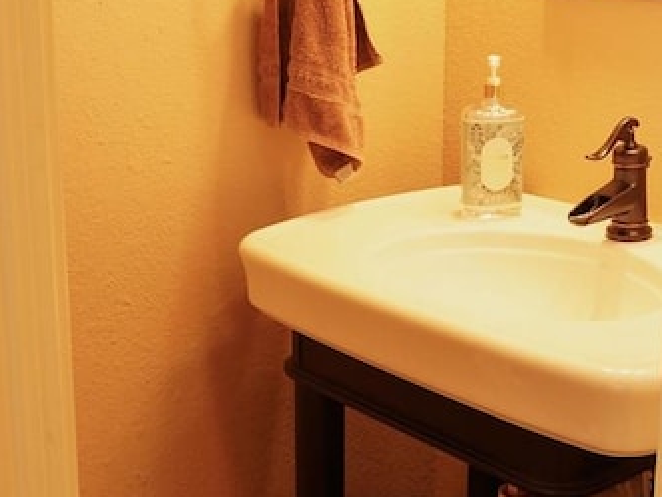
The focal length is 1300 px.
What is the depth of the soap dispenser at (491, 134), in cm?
199.1
